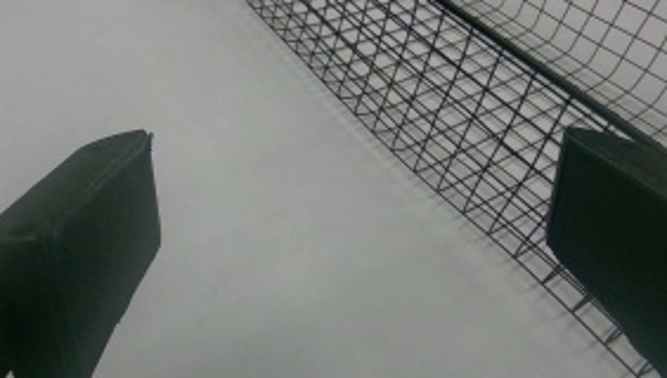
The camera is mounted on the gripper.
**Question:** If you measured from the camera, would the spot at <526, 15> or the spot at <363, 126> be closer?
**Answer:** spot at <363, 126>

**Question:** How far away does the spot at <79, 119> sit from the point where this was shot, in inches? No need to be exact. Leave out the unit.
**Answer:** 9

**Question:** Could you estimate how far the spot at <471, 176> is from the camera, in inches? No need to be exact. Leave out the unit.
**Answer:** 9

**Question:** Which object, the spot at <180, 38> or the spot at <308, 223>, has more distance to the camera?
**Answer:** spot at <180, 38>

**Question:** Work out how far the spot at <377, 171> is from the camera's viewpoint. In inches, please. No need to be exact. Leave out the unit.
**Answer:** 9

